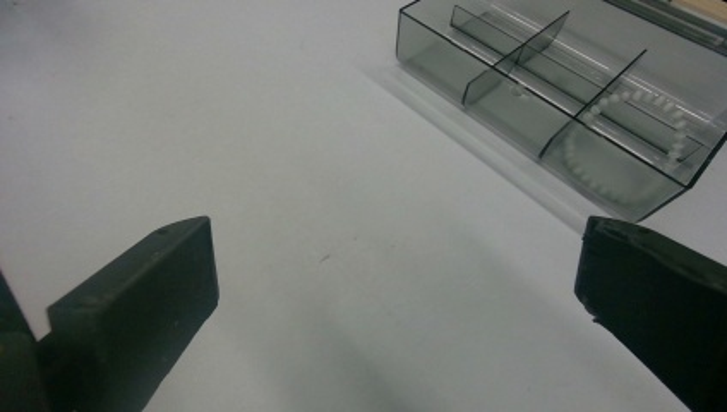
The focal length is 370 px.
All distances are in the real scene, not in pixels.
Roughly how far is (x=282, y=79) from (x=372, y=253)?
0.478 feet

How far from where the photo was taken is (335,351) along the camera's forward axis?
0.169 metres

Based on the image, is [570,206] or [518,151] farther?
[518,151]

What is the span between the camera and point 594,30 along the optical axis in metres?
0.274

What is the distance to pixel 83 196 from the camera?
20.7 centimetres

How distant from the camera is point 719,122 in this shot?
0.241 m

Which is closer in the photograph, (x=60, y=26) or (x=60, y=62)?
(x=60, y=62)

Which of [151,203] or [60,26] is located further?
[60,26]

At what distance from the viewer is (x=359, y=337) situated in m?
0.172

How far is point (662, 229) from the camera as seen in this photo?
0.680ft

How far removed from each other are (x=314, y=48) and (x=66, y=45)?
184 mm

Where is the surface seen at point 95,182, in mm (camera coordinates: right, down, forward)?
(-154, -13, 212)

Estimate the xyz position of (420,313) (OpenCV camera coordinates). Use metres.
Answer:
(0.028, 0.052, 0.179)

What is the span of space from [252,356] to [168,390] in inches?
1.44

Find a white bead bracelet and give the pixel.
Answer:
(626, 145)

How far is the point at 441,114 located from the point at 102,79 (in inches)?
9.28

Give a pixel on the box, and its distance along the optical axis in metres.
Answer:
[516, 88], 0.201 metres

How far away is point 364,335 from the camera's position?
17.3cm

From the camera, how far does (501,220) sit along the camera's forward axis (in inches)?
8.16
